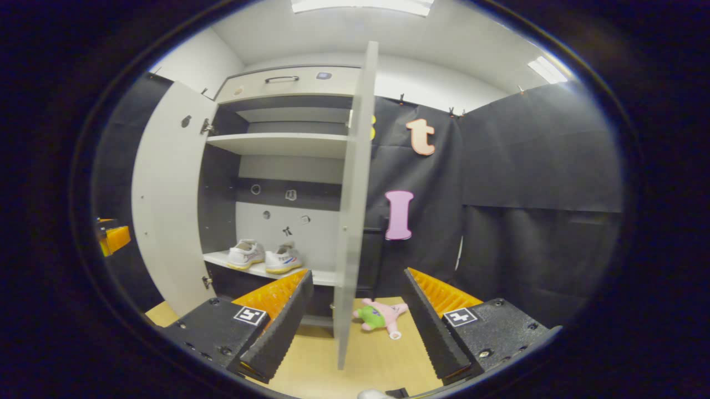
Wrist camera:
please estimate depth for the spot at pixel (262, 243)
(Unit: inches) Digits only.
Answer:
27.0
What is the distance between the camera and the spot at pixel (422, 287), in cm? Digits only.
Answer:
11.0
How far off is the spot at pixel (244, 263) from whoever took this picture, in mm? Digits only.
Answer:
413
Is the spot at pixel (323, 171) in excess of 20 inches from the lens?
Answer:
yes
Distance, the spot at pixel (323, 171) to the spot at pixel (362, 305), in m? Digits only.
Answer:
0.790
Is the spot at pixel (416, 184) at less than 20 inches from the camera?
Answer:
no
